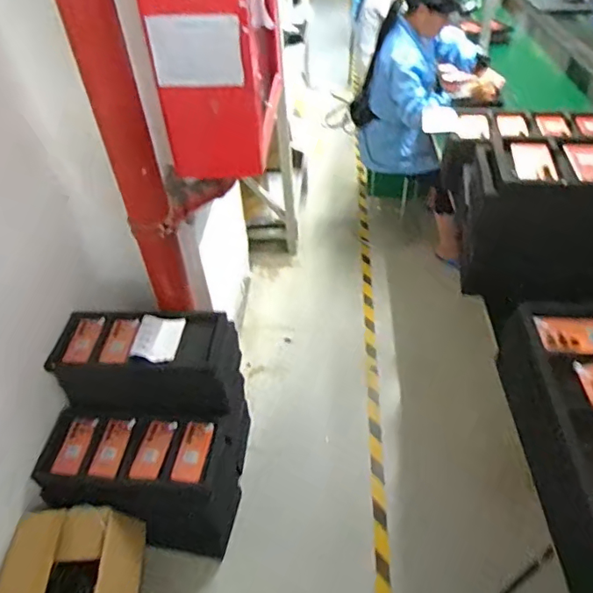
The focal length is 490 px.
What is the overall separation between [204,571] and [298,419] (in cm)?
62.6

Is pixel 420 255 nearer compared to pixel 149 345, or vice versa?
pixel 149 345

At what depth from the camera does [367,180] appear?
285.7 centimetres

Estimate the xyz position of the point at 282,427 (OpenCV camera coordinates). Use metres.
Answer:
(-0.056, 0.504, 1.890)

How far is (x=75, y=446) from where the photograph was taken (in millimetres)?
1393

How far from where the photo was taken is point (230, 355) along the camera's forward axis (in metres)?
1.520

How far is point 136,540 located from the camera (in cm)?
126.4

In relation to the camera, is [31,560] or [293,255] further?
[293,255]

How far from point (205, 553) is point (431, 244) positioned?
1.981 m

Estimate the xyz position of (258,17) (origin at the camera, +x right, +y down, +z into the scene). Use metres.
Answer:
(-0.116, -0.845, 1.493)

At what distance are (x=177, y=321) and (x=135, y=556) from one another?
635 mm

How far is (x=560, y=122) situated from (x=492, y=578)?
58.00 inches

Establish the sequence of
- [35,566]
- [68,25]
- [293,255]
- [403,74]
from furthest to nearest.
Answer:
1. [293,255]
2. [403,74]
3. [35,566]
4. [68,25]

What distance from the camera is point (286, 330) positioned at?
225.1 centimetres

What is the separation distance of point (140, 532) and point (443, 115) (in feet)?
5.029

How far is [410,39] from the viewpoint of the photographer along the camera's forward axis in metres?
2.038

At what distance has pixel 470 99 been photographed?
188.7cm

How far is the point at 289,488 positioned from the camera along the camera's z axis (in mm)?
1759

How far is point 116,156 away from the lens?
4.357 feet

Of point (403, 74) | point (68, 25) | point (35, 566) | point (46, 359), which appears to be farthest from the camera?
point (403, 74)

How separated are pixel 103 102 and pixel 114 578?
1.159 meters

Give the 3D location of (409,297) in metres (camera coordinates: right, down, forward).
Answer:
(0.669, 0.008, 2.921)

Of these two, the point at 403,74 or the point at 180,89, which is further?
the point at 403,74
